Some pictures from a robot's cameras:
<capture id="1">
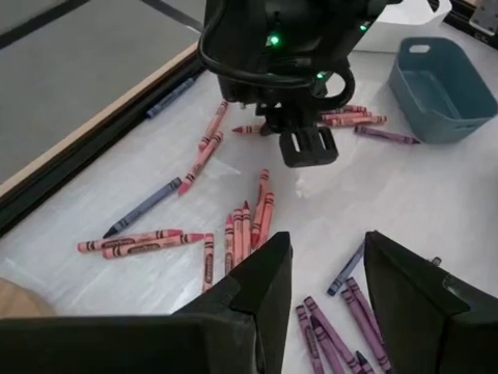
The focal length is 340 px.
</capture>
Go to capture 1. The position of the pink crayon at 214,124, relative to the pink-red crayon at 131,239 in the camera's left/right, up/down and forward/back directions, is 2.3 inches to the right, 4.9 inches up and 3.3 inches forward.
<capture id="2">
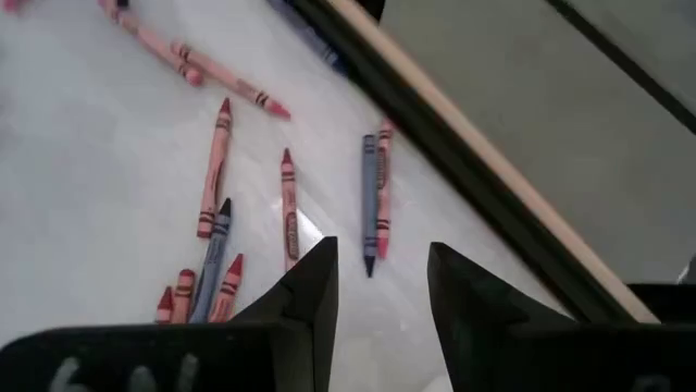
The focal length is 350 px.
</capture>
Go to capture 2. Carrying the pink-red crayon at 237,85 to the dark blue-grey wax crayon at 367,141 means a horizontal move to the right in the frame.
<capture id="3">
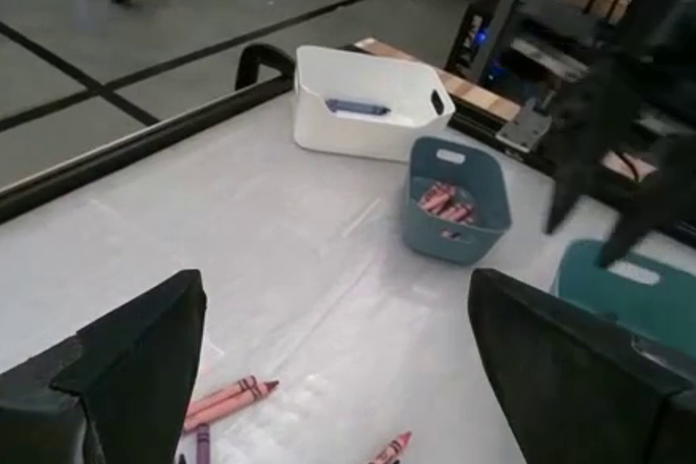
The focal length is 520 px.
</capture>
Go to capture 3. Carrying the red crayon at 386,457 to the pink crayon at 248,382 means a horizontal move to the left in the frame.
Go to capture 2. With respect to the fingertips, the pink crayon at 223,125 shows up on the left side of the frame.
